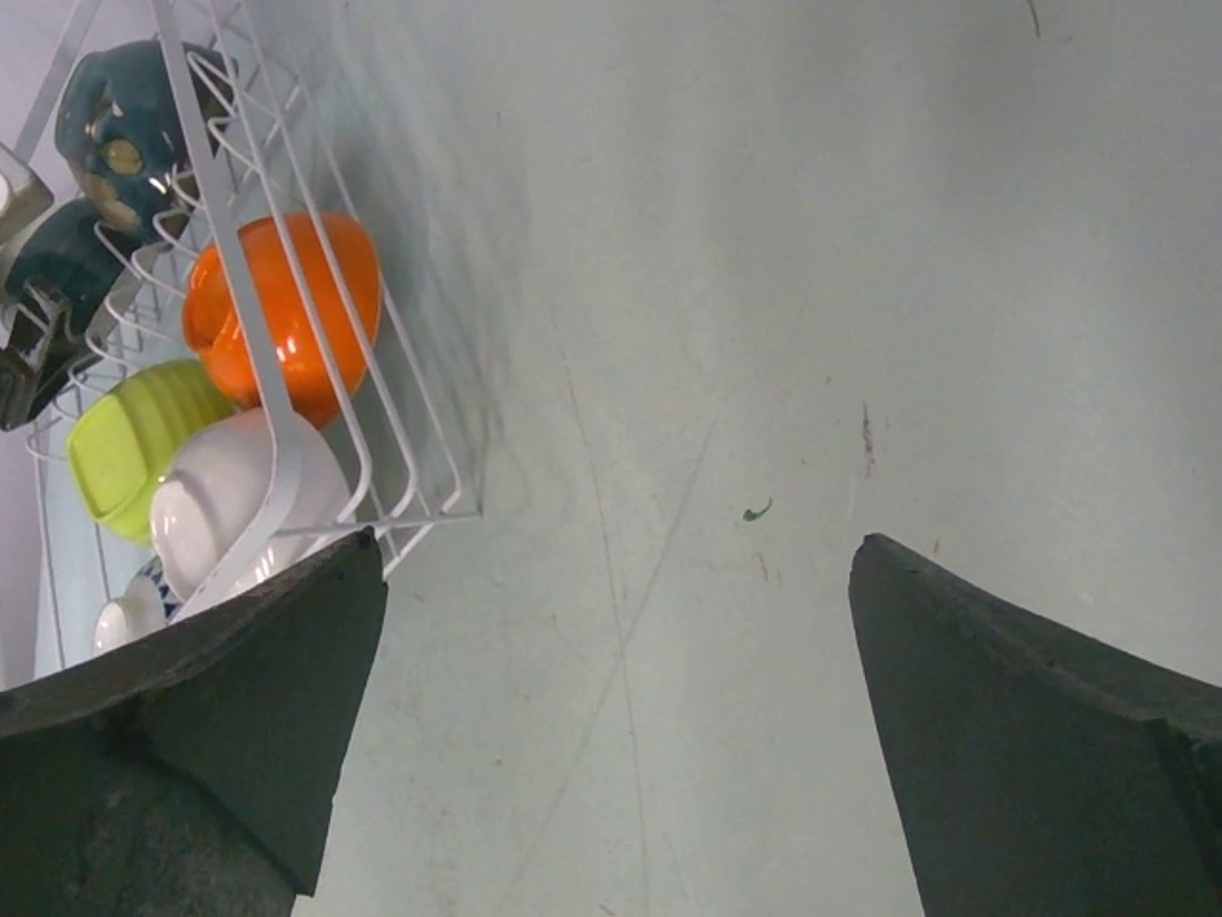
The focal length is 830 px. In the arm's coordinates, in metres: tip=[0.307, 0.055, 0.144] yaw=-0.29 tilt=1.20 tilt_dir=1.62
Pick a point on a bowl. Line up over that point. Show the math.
Bowl: pixel (214, 335)
Where the gripper would land: (904, 575)
Offset right in the picture ≈ -0.293 m
Offset up in the picture ≈ 0.117 m
Picture right, in the arm's axes = (cos(yaw), sin(yaw)) = (cos(-0.29), sin(-0.29)) = (0.958, -0.286)
Picture up, in the arm's axes = (-sin(yaw), cos(yaw)) = (0.286, 0.958)
Move = offset right · picture right + offset up · picture up = -0.293 · (0.958, -0.286) + 0.117 · (0.286, 0.958) = (-0.247, 0.196) m
New position = tip + move = (0.307, 0.055) + (-0.247, 0.196) = (0.060, 0.251) m
Distance to move = √((-0.247)² + 0.196²) = 0.315 m
Lined up to begin with (within 0.02 m)? 0.315 ≥ 0.02, so no
